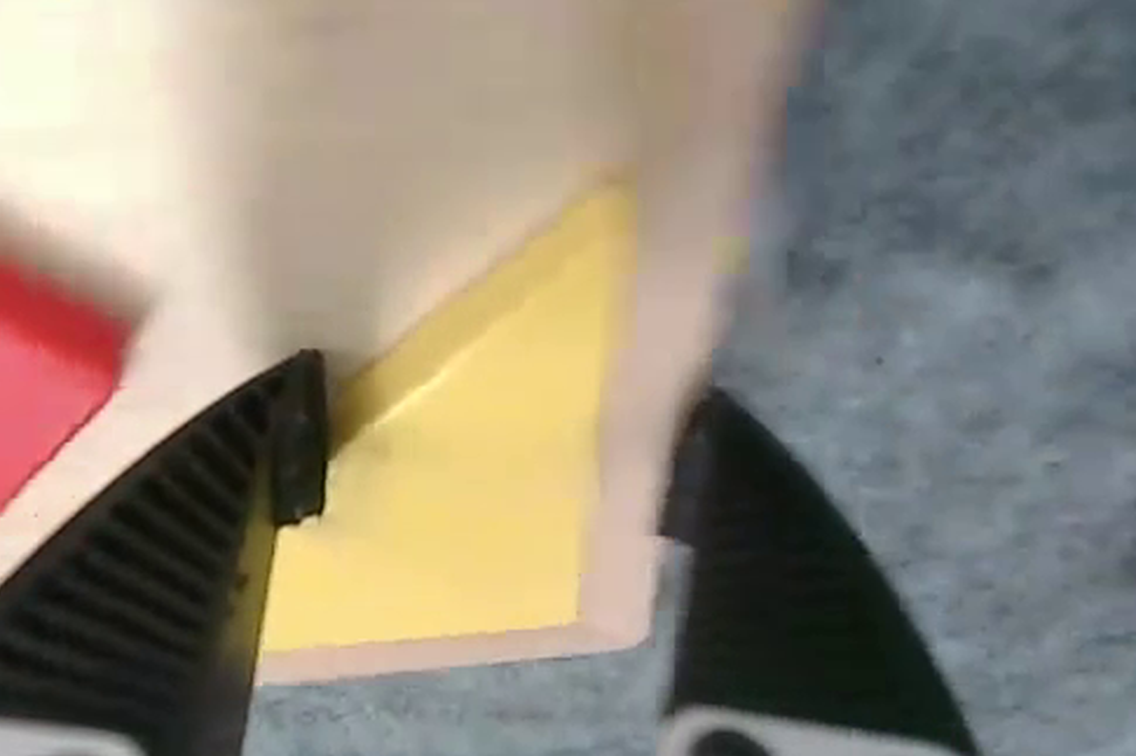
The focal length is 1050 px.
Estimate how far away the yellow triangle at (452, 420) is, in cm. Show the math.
True span ~ 3.2 cm
Opposite edges: (337, 402), (596, 444)
Apparent span = sqrt((596 - 337)**2 + (444 - 402)**2) = 262 px
Depth = focal length * true span / apparent span = 1050 * 3.2 / 262 = 12.8 cm
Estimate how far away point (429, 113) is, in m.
0.099
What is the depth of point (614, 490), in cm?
13.6
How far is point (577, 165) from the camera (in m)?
0.104
